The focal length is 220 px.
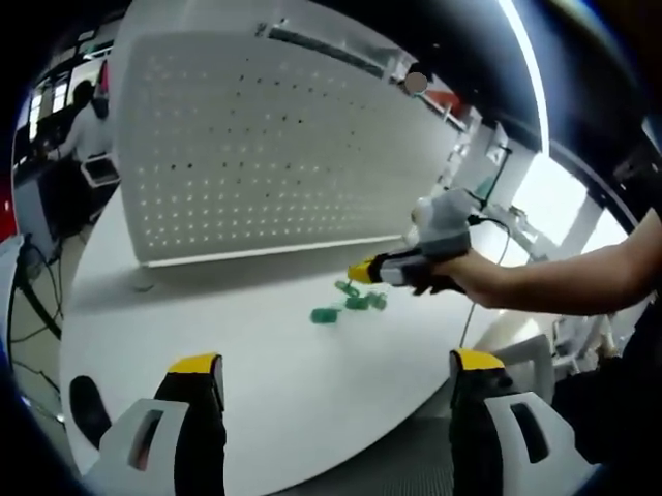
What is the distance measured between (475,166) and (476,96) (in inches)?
65.73

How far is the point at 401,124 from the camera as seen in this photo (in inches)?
14.87

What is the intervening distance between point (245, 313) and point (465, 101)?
17.302 ft

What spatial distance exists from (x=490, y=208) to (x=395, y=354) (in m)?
3.168

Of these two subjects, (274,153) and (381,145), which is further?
(381,145)

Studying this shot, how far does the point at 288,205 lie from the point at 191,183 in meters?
0.175

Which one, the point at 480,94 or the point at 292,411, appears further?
the point at 480,94

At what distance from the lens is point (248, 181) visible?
31.1cm

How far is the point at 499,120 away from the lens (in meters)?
3.194

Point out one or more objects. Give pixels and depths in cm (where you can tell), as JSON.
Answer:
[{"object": "white table", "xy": [207, 331], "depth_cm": 26.1}, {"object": "person", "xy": [88, 118]}, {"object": "white pegboard plate", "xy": [269, 145], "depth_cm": 28.9}]

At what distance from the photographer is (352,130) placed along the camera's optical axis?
0.340 meters

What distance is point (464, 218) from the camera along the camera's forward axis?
0.216m

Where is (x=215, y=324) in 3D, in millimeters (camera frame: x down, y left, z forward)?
(105, 172, 274)

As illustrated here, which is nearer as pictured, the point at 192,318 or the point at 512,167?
the point at 192,318

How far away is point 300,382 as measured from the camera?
25.1 cm

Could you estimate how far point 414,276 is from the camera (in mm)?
261

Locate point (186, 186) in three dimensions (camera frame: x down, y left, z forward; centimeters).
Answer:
(-9.6, 21.5, 25.8)

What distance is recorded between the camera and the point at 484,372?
7.2 cm
